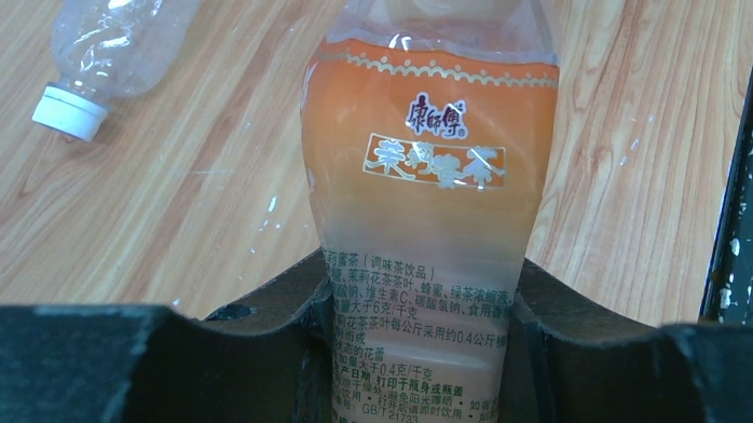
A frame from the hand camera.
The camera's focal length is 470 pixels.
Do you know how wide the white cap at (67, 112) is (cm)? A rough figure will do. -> 2 cm
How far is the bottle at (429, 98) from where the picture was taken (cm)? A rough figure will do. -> 8 cm
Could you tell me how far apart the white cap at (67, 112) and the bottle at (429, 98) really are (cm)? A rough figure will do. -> 27 cm
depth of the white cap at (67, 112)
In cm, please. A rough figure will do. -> 25 cm
